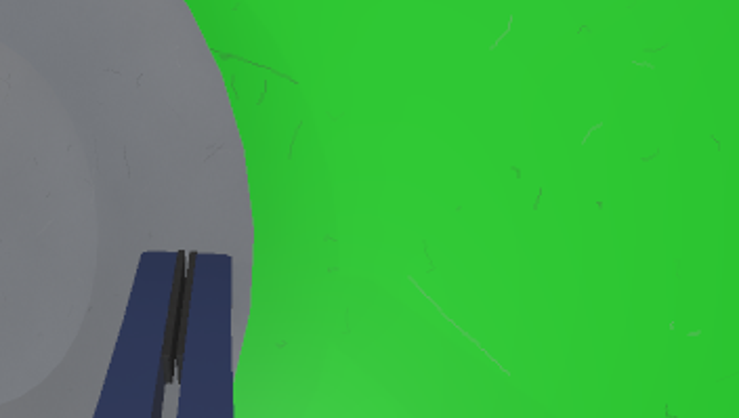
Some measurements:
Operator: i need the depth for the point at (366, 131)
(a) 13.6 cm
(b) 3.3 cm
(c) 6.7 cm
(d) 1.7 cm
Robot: a
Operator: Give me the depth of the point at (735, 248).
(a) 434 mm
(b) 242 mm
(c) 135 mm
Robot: c
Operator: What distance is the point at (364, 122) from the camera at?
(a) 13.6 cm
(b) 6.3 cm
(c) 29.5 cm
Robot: a
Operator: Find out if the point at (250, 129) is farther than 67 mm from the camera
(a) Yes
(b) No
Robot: a
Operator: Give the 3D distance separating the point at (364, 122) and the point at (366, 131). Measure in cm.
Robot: 0.2 cm
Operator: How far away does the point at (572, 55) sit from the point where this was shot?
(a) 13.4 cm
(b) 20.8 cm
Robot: a
